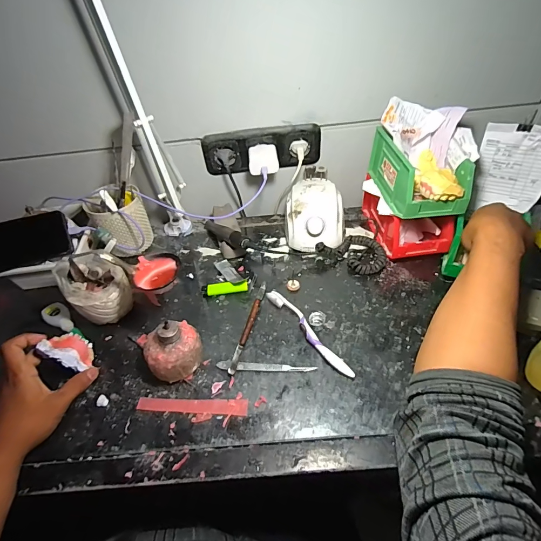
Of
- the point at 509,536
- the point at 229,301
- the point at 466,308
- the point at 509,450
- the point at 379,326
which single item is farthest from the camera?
the point at 229,301

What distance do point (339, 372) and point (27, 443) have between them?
38.4 centimetres

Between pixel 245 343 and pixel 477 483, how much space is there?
312 millimetres

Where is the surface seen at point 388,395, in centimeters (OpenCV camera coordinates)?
(15.2, 16.1, 44.5)

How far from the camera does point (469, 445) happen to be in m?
0.314

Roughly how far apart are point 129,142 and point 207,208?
0.186 meters

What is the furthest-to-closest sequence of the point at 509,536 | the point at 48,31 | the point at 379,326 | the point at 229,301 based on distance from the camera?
the point at 48,31 → the point at 229,301 → the point at 379,326 → the point at 509,536

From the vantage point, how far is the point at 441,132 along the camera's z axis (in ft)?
1.831

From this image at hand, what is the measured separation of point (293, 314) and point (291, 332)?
34 millimetres

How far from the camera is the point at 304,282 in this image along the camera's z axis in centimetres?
59.1

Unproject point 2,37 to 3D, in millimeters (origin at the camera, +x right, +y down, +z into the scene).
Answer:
(-588, -512, 759)

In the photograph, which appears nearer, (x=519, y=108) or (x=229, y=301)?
(x=229, y=301)

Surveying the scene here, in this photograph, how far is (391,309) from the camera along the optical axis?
537 millimetres

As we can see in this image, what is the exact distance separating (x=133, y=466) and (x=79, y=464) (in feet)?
0.221

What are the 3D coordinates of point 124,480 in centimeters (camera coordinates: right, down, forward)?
(-16.7, 24.1, 39.7)

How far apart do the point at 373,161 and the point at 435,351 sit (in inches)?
14.41

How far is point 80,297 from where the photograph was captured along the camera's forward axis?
0.511 meters

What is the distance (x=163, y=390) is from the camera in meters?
0.468

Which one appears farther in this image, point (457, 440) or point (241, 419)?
point (241, 419)

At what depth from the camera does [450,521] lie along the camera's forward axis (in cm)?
27.7

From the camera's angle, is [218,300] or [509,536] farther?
[218,300]

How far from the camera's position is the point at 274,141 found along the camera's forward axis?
64.1 cm

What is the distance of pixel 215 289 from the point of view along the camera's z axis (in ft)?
1.912
